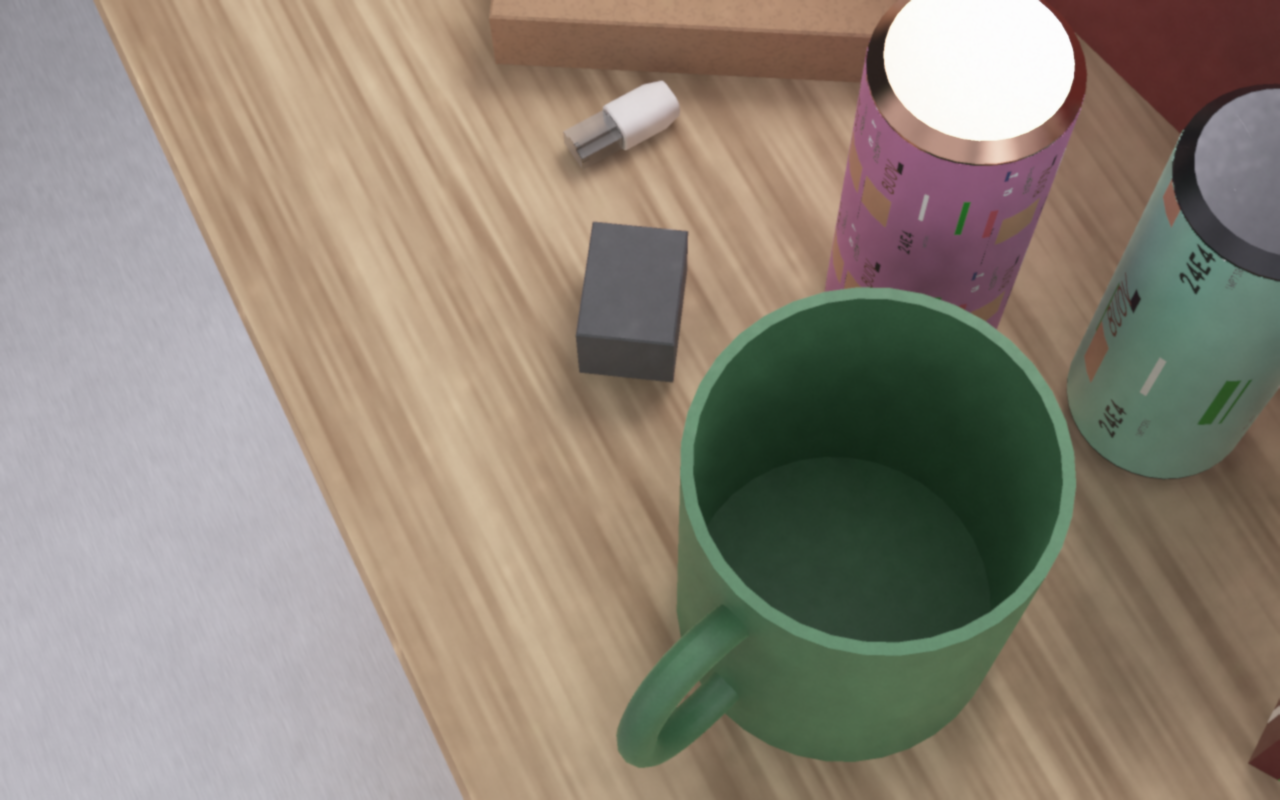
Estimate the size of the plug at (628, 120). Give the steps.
True span ≈ 3.8 cm
Endpoints: (570, 151), (674, 96)
Span in the image = √((674 − 570)² + (151 − 96)²) = 118 px
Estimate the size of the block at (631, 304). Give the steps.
True span ≈ 4.4 cm
Endpoints: (622, 376), (641, 226)
Span in the image = √((641 − 622)² + (376 − 226)²) = 151 px
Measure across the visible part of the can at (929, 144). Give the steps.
True span ≈ 5.1 cm
Endpoints: (853, 127), (1055, 172)
Span in the image = √((1055 − 853)² + (172 − 127)²) = 207 px
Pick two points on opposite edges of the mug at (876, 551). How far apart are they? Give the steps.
True span ≈ 8.3 cm
Endpoints: (679, 508), (1038, 588)
Span in the image = √((1038 − 679)² + (588 − 508)²) = 368 px
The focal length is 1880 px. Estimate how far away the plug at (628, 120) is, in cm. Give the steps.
Distance = focal length × true span ÷ span in the image = 1880 × 3.8 ÷ 118 = 60.5 cm
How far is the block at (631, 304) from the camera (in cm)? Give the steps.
Distance = focal length × true span ÷ span in the image = 1880 × 4.4 ÷ 151 = 54.8 cm
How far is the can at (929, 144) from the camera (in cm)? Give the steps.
Distance = focal length × true span ÷ span in the image = 1880 × 5.1 ÷ 207 = 46.3 cm
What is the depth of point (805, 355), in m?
0.478
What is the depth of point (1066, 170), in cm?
59.0
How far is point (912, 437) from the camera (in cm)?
52.2
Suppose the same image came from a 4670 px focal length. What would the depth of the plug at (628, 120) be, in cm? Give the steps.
Distance = focal length × true span ÷ span in the image = 4670 × 3.8 ÷ 118 = 150.4 cm
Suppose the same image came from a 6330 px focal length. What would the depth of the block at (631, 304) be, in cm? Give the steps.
Distance = focal length × true span ÷ span in the image = 6330 × 4.4 ÷ 151 = 184.5 cm
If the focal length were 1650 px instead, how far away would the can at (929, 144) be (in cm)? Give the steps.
Distance = focal length × true span ÷ span in the image = 1650 × 5.1 ÷ 207 = 40.7 cm
